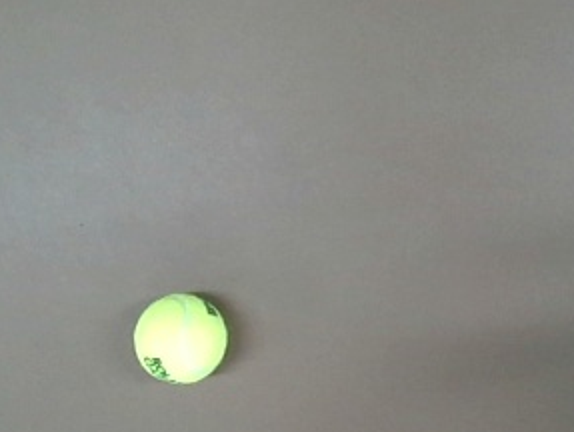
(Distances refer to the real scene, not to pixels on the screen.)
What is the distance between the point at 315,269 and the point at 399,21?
20.1 cm

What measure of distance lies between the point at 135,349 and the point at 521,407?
31.3cm

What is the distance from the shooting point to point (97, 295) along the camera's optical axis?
2.046ft

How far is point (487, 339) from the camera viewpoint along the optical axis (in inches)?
23.65

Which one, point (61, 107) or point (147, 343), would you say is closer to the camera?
point (147, 343)

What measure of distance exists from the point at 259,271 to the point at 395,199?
12.1cm

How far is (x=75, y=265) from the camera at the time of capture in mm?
624

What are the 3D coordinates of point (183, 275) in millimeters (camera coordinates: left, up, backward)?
(81, -48, -618)

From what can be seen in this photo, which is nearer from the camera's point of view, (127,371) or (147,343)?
(147,343)

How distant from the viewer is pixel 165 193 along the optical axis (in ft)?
2.025

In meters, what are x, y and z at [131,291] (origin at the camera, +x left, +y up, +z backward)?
(0.123, -0.060, -0.621)

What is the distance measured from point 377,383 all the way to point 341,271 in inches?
3.71

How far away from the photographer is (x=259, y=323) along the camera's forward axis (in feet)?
2.015

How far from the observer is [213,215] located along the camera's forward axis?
61.5cm

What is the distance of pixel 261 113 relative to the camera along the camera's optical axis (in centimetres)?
61.0

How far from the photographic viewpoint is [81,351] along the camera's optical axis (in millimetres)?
626

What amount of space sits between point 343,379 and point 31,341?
25.2cm

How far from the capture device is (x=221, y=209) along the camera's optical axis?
614 mm

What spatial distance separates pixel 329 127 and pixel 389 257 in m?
0.111

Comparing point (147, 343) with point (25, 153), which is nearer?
point (147, 343)

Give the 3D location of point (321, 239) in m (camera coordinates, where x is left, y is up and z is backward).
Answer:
(-0.027, -0.019, -0.609)
